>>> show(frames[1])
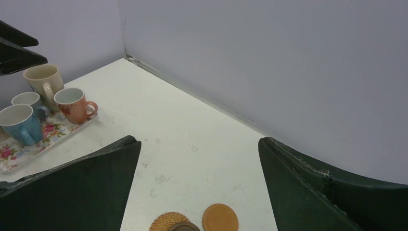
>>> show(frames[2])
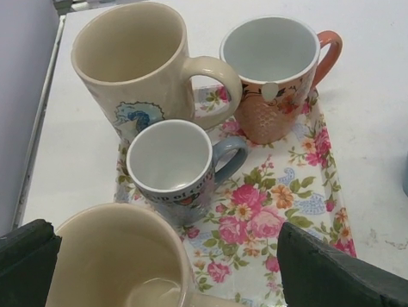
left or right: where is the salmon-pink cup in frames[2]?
right
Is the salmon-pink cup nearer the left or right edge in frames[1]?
left
